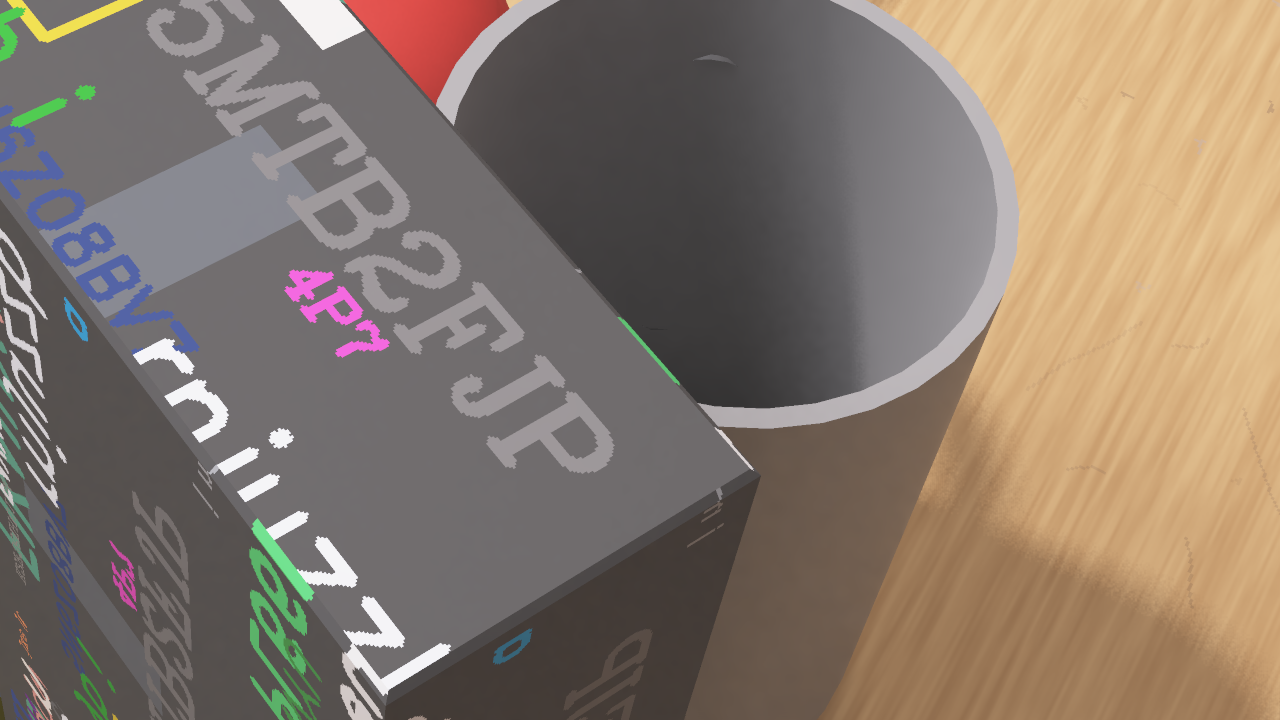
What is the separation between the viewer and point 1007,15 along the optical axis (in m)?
0.514

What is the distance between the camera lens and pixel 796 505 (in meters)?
0.332

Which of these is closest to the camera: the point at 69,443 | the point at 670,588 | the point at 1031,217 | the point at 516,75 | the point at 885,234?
the point at 670,588

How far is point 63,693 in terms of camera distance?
0.317m

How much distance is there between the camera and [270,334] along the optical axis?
0.743 ft

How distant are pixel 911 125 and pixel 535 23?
5.7cm

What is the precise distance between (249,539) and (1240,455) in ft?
0.921

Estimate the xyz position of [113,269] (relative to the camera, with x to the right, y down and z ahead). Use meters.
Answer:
(-0.048, -0.008, 0.228)

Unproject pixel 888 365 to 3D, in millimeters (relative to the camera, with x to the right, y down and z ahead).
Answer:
(39, 1, 393)

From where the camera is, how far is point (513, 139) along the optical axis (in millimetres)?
369

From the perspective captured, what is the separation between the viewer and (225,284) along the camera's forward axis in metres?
0.229

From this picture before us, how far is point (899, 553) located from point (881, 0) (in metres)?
0.131

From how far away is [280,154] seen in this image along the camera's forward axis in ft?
0.782

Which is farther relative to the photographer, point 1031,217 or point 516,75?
point 1031,217

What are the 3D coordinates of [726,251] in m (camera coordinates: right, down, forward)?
(0.014, -0.018, 0.408)

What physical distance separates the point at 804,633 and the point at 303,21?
0.154 metres

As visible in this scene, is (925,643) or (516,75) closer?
(516,75)

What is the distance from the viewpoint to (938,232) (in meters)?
0.365

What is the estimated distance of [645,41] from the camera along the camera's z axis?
1.204 feet

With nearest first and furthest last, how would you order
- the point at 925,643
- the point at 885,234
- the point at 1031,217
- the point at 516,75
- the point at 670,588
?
the point at 670,588 → the point at 516,75 → the point at 885,234 → the point at 925,643 → the point at 1031,217

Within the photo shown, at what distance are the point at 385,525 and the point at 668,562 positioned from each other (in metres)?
0.027

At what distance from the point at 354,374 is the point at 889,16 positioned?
0.153m
